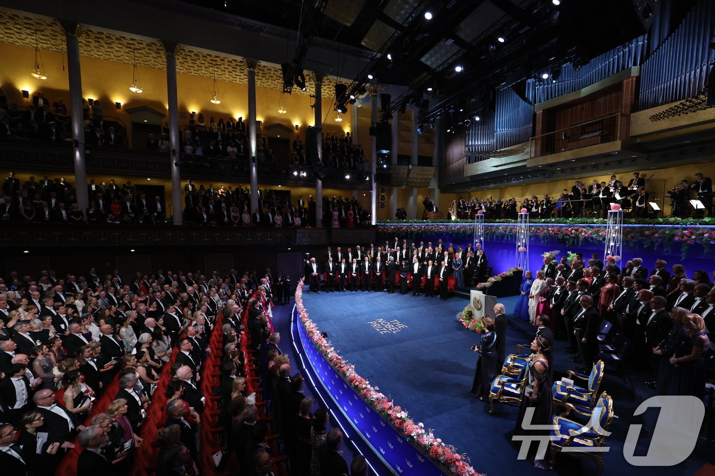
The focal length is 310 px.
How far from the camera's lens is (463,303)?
416 inches

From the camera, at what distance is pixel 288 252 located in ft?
50.6

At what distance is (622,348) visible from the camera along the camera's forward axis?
4973mm

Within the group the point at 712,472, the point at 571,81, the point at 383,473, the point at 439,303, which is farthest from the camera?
the point at 571,81

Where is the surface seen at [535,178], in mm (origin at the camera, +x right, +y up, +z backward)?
(9214, 3058, -15789)

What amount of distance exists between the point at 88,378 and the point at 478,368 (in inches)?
225

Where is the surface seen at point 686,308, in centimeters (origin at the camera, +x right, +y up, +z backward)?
(525, -113, -488)

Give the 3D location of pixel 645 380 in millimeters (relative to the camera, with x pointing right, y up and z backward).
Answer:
(4770, -2362, -5070)

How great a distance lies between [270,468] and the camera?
7.75 ft

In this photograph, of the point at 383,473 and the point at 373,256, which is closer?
the point at 383,473

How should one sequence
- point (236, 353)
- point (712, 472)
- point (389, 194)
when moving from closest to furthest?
point (712, 472) < point (236, 353) < point (389, 194)

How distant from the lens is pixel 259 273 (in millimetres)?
14781

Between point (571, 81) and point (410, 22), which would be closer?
point (410, 22)

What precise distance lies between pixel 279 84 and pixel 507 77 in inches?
551

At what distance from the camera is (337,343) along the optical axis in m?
7.20

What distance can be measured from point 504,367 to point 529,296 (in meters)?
3.54

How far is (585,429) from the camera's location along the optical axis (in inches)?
133

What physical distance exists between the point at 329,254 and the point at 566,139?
11718mm

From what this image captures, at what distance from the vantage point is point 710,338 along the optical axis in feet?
14.3

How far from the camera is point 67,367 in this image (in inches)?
142

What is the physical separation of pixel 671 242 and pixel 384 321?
735cm

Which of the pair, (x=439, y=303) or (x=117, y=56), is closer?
(x=439, y=303)

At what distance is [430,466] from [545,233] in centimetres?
965
